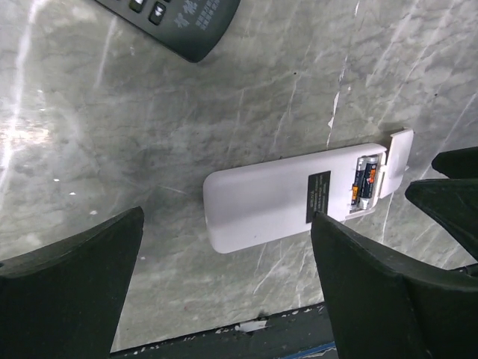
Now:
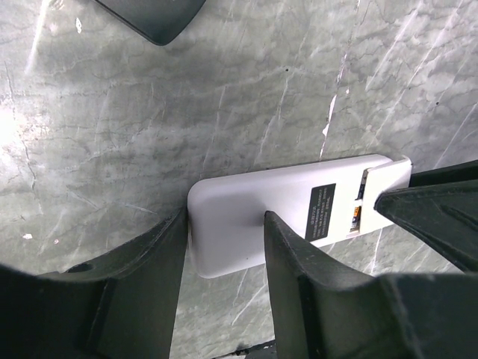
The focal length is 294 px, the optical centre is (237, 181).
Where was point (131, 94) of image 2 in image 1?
[170, 99]
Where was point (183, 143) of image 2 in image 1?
[211, 137]
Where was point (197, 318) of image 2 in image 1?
[224, 286]
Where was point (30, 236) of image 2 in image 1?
[95, 212]
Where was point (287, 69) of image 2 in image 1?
[295, 73]
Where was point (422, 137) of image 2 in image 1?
[422, 126]
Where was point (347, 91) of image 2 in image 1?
[349, 88]
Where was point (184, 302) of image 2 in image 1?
[213, 271]
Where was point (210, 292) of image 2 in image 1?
[234, 263]
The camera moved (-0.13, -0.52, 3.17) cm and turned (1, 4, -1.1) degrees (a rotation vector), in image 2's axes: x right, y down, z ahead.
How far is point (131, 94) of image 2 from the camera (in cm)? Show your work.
Same point in image 1: (170, 99)
Lens distortion: small
Corrected for the turn = (170, 99) rotated by (-1, -4, 1.1) degrees = (150, 102)
Disparity in x = 150 - 131 = 19 px
Pixels from centre = 150 - 237 = -87 px
Depth = (focal length × move right - pixels from centre × move ahead) / disparity = (294 × (-0.13) - (-87) × 3.17) / 19 = (-38.22 - (-275.79)) / 19 = 237.57 / 19 = 12.5 cm
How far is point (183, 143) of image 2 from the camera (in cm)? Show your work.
Same point in image 1: (211, 137)
Lens distortion: small
Corrected for the turn = (211, 137) rotated by (-1, -4, 1.1) degrees = (191, 141)
Disparity in x = 191 - 183 = 8 px, too small to triangulate
Depth ≈ 13.8 cm
